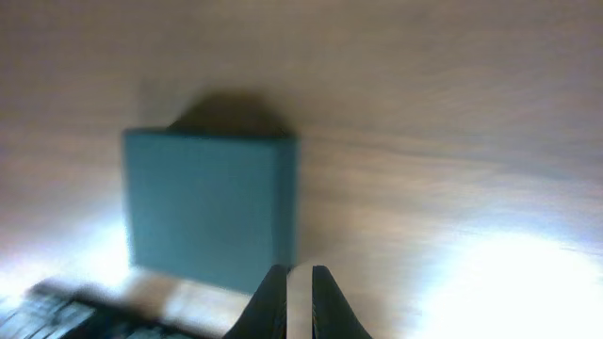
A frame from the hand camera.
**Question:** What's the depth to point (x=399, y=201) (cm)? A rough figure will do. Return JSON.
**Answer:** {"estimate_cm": 36}

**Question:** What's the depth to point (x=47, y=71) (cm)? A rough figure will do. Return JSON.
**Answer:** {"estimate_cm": 52}

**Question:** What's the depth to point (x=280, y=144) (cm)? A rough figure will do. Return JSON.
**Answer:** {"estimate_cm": 32}

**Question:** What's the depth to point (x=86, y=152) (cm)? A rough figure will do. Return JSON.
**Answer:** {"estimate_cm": 53}

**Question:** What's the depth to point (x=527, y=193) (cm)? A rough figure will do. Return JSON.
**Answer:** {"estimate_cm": 31}

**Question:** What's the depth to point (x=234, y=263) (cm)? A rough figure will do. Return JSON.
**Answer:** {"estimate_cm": 35}

